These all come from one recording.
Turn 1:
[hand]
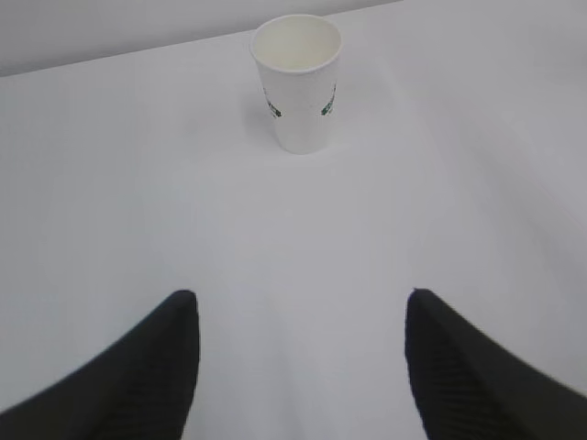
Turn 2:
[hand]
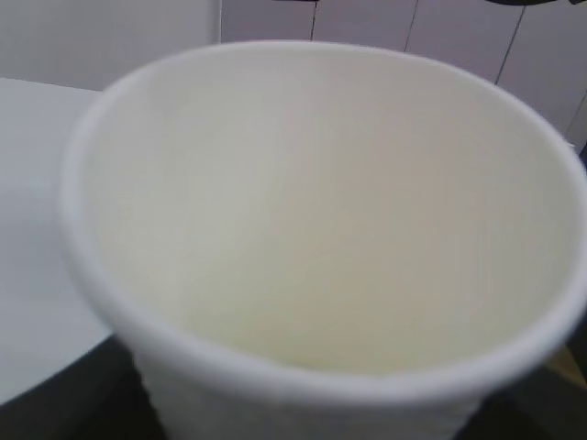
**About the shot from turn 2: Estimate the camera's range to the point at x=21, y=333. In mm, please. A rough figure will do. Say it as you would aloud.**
two hundred fifty-one millimetres

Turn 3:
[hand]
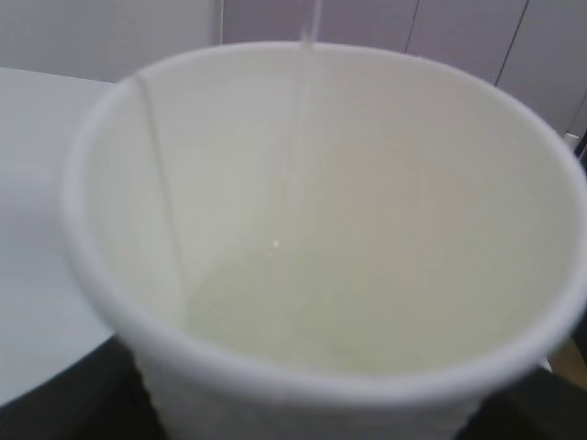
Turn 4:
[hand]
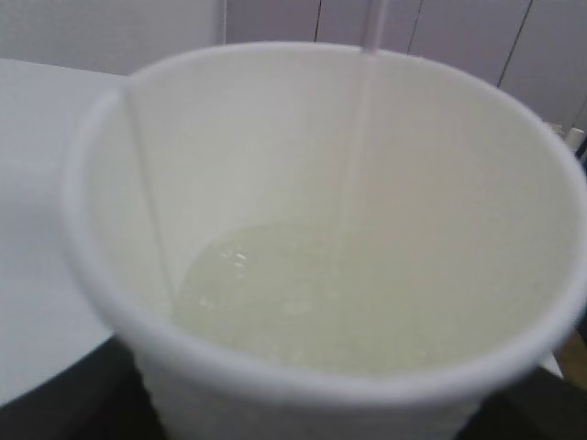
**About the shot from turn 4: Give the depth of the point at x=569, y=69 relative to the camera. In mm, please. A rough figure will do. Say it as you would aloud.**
one thousand three hundred fifty-five millimetres

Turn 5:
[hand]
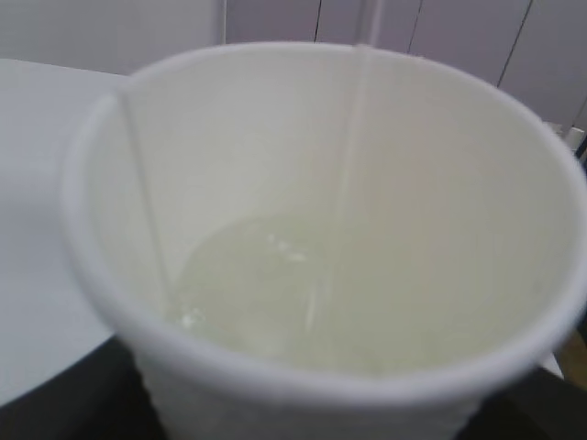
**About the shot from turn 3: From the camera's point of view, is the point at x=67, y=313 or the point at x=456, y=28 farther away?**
the point at x=456, y=28

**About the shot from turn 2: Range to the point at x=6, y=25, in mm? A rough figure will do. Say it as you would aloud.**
seven hundred sixteen millimetres

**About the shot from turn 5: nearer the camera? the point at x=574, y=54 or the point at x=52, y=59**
the point at x=52, y=59

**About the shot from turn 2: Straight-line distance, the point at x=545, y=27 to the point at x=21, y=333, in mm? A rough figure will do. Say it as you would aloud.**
one thousand six hundred ninety-six millimetres

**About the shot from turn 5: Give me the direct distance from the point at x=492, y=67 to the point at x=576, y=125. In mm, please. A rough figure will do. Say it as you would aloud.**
three hundred twenty millimetres

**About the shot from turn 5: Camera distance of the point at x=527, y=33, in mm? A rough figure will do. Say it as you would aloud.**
one thousand three hundred sixty-two millimetres

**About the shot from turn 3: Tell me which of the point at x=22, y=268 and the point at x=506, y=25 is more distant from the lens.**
the point at x=506, y=25

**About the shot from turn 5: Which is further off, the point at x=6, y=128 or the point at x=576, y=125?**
the point at x=576, y=125

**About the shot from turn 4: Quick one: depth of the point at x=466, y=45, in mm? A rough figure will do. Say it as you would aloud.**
one thousand four hundred forty-nine millimetres

